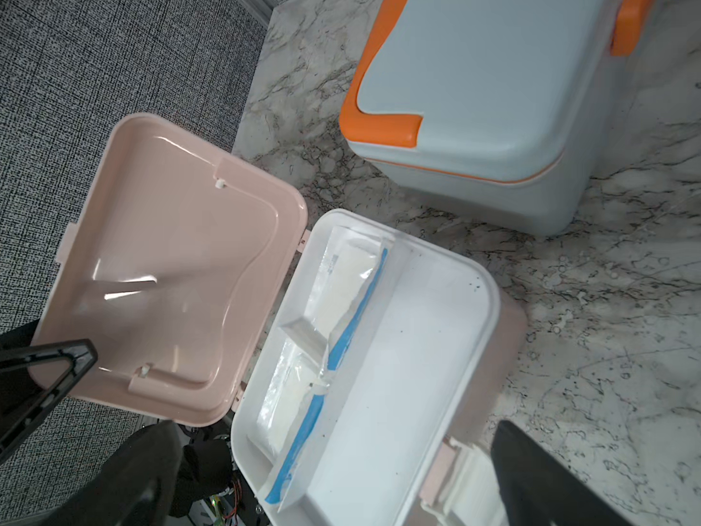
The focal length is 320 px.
- When you look at this picture and think about how far things are from the camera, which would you say is nearer, the spot at pixel column 560, row 229 or the spot at pixel column 295, row 120?
- The spot at pixel column 560, row 229, by the look of it.
- What is the depth value of the spot at pixel column 680, row 50?
- Roughly 10.7 inches.
- From the camera's point of view, is the spot at pixel column 625, row 101 or the spot at pixel column 94, row 240 farther away?
- The spot at pixel column 625, row 101 is further.
- How far into the scene is the spot at pixel column 128, row 181, counting from the camera?
- Close to 9.7 inches.
- What's the camera's distance to the spot at pixel column 317, row 479?
- Close to 9.8 inches.
